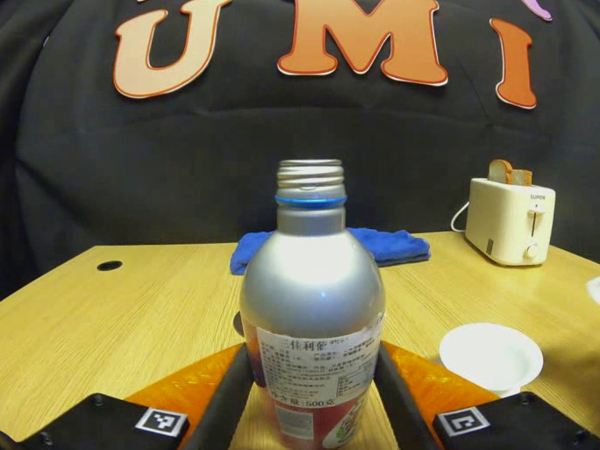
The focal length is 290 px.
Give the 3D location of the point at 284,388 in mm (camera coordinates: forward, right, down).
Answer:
(99, -7, 77)

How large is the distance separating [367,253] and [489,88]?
2.036 feet

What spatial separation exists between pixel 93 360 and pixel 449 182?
2.210 feet

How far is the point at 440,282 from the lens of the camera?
33.1 centimetres

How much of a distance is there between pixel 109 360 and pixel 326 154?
1.553 feet

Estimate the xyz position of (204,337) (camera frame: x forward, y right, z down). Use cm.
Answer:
(24.4, -9.4, 12.5)

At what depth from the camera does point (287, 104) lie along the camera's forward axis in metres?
0.45

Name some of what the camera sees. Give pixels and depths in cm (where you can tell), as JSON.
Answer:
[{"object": "water bottle", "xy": [311, 303]}, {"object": "table", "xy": [96, 330], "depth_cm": 23.1}, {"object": "open teacup", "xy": [491, 356]}]

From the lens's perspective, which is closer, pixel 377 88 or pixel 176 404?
pixel 176 404

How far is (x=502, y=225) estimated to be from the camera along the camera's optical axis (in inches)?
14.69

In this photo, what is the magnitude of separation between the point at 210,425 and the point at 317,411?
51 millimetres

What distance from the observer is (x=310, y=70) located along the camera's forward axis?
422 millimetres

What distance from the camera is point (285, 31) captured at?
39.2cm

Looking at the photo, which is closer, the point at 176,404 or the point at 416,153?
the point at 176,404

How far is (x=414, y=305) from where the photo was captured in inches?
11.11

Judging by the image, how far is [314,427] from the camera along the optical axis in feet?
0.34

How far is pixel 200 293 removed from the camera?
0.34 meters
